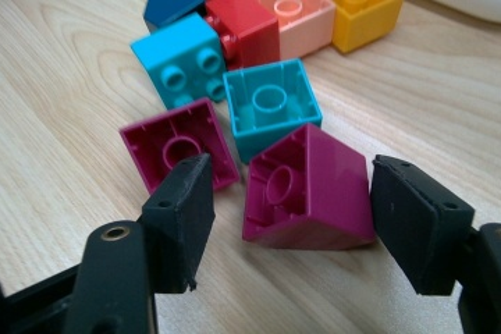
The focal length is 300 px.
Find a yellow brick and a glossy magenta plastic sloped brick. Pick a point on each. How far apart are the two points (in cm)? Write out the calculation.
Yellow brick: pixel (366, 17), depth ≈ 13.5 cm
Glossy magenta plastic sloped brick: pixel (306, 208), depth ≈ 8.2 cm
Offset in the image plane ≈ 8.6 cm
Depth offset = 13.5 − 8.2 = 5.3 cm
Straight-line distance = √(offset in the image plane² + depth offset²) = √(8.6² + 5.3²) = 10.1 cm
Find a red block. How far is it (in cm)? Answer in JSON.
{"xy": [244, 22], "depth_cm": 12.1}
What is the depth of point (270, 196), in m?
0.098
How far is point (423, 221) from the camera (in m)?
0.068
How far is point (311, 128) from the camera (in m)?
0.093
